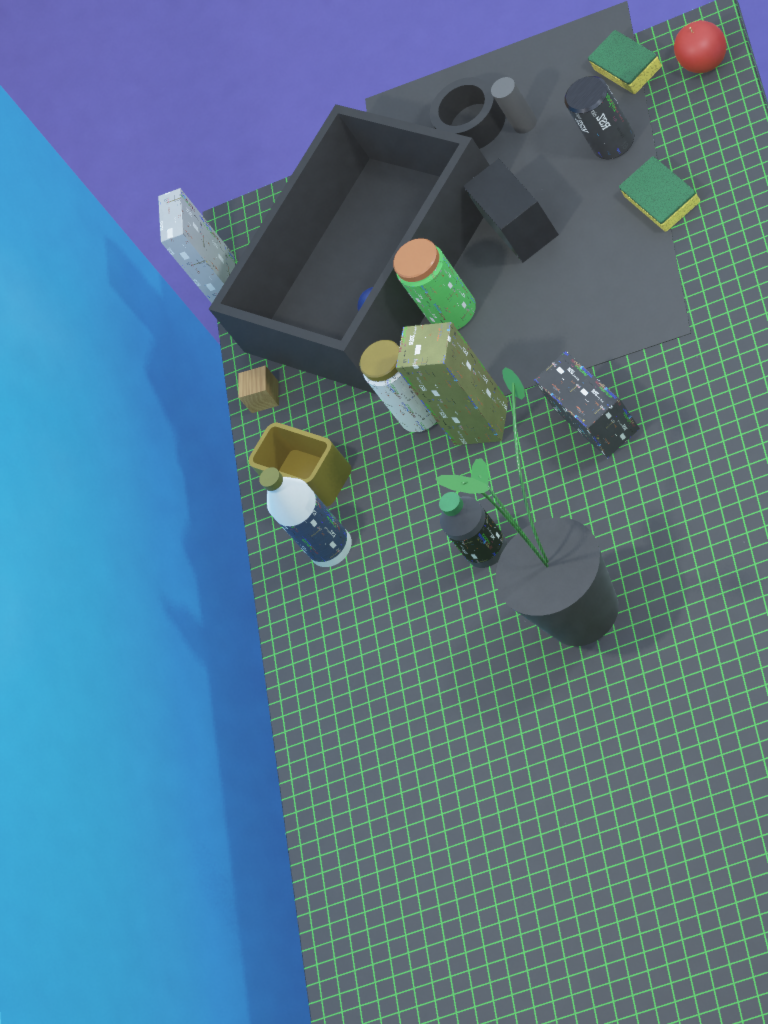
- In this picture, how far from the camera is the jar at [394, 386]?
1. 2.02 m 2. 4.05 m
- 2.
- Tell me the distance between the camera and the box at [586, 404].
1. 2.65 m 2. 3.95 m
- 2.
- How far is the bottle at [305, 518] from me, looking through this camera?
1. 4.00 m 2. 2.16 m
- 1.
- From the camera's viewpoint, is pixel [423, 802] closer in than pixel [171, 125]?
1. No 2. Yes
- 2.
